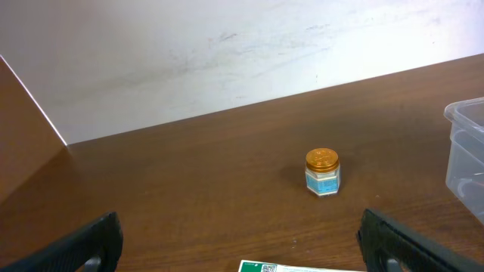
Tip to tip, the small jar measures about 60 mm.
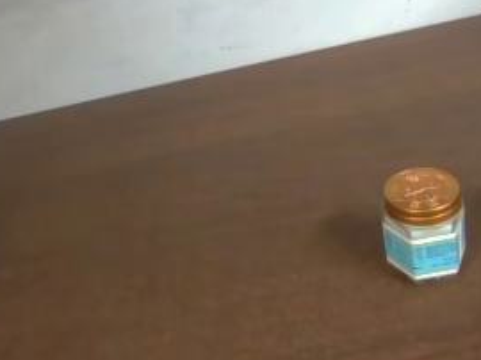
Tip to tip, the jar measures about 61 mm.
